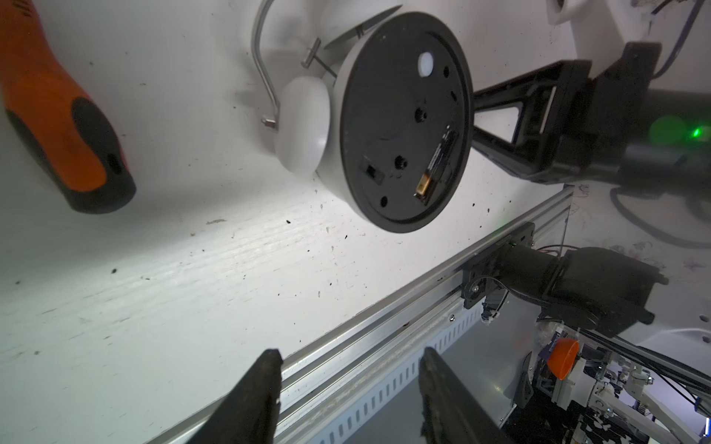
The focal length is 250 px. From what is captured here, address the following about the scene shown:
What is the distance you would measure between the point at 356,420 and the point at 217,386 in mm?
172

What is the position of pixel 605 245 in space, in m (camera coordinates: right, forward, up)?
(0.553, 0.539, -0.054)

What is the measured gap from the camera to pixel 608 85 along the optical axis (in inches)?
5.35

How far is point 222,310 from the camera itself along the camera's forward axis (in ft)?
0.530

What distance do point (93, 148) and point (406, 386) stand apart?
362 mm

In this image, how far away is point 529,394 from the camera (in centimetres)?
67.9

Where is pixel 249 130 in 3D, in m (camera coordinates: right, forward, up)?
(-0.060, 0.147, 0.049)

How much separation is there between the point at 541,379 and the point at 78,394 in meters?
1.031

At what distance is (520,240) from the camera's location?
16.15 inches

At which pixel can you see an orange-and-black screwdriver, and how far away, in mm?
[65,127], 90 mm

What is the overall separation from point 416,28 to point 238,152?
0.378 ft

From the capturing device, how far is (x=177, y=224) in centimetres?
13.7

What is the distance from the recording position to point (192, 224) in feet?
0.462

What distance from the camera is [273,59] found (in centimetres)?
14.6

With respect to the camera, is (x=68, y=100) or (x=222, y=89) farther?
(x=222, y=89)

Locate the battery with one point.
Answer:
(434,165)

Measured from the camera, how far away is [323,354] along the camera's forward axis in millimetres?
222

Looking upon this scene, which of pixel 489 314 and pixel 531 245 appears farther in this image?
pixel 531 245

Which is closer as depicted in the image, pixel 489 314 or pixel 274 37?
pixel 274 37
